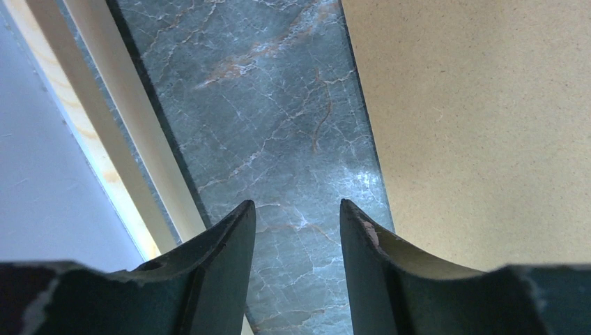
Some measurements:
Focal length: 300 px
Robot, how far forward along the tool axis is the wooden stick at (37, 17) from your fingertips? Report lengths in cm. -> 4.6 cm
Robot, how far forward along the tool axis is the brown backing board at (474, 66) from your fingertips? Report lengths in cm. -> 3.8 cm
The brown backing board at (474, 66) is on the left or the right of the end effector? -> Right
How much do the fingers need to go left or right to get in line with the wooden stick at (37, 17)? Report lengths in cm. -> Left by 10.5 cm
